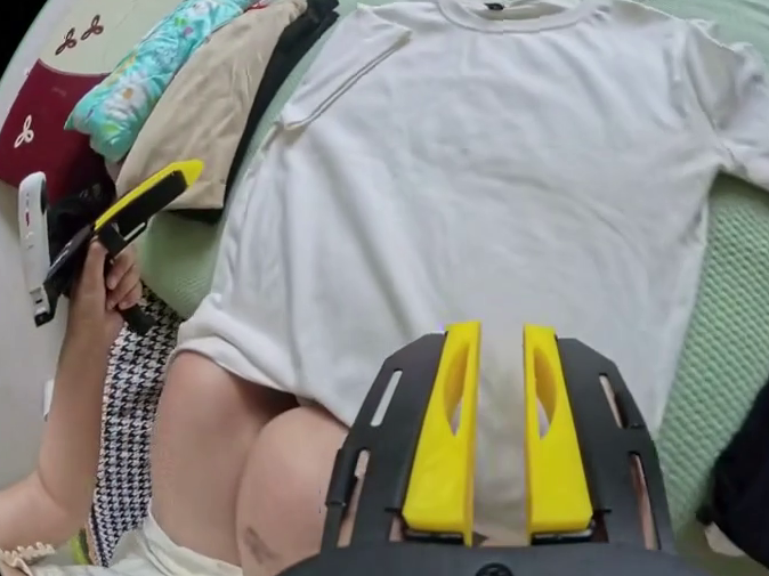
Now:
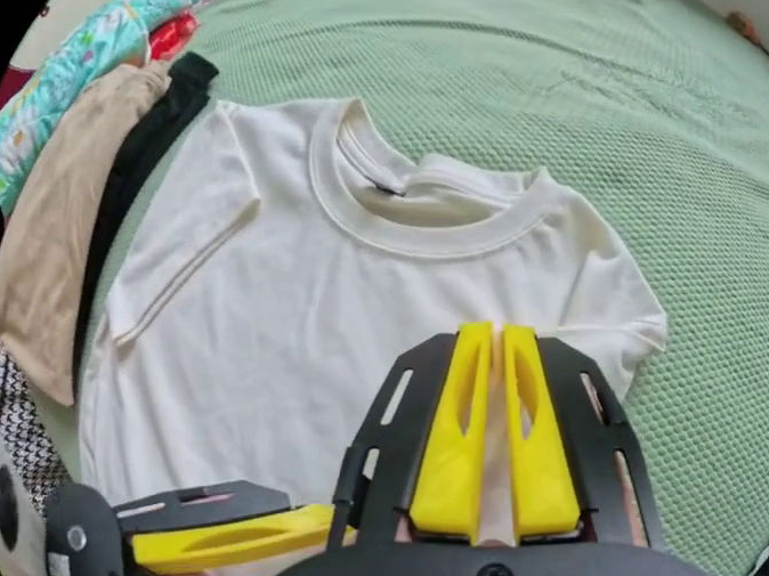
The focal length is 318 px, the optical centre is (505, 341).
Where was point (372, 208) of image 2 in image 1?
[491, 17]
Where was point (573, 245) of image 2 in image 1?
[621, 17]
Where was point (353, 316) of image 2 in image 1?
[492, 55]
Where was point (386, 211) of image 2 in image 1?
[500, 17]
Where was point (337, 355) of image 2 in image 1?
[485, 70]
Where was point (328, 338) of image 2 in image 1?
[477, 65]
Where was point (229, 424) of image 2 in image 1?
[402, 124]
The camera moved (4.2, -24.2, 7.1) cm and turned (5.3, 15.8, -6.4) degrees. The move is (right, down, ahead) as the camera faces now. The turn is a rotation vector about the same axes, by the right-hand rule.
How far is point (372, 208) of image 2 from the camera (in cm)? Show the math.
Match in image 1: (491, 17)
Lens distortion: too large to triangulate
Depth by eye ≈ 19.4 cm
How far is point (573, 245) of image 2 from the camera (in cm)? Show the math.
Match in image 1: (621, 17)
Lens distortion: too large to triangulate
Depth by eye ≈ 21.0 cm
